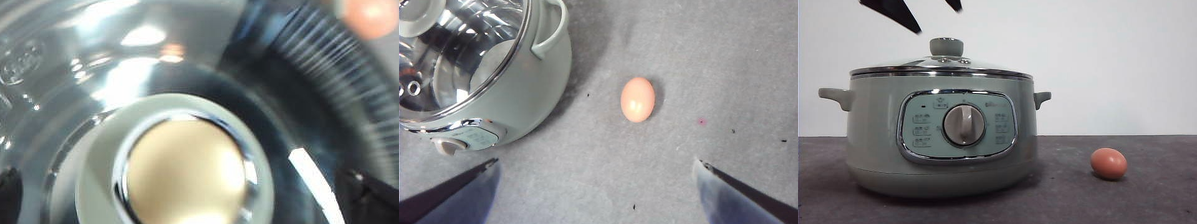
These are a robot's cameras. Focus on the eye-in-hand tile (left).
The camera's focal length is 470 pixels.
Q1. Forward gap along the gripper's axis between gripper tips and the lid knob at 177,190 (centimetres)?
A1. 1.0 centimetres

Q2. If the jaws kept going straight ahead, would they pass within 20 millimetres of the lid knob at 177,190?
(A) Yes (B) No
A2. (A) Yes

